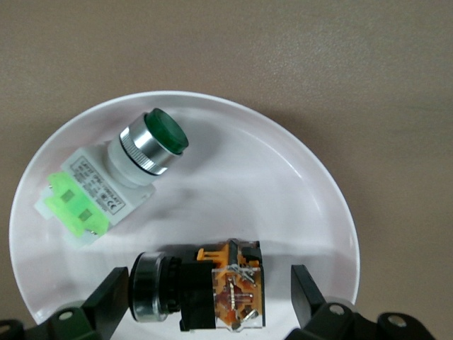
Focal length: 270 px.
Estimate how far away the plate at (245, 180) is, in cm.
13.4
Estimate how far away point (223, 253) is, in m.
0.145
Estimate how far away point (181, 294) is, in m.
0.133
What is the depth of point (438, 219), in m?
0.144
